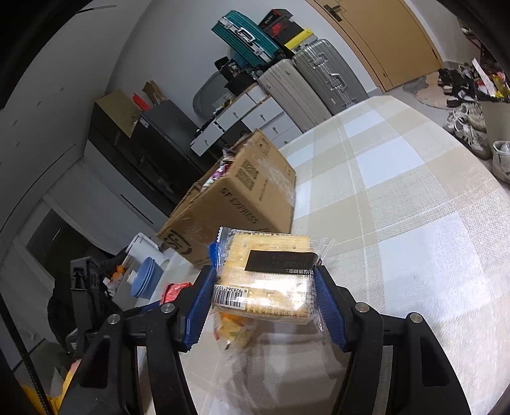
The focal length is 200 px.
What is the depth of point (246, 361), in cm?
15.9
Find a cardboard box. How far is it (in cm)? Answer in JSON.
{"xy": [255, 195], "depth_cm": 21.8}
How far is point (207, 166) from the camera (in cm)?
224.8
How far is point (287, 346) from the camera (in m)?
0.147
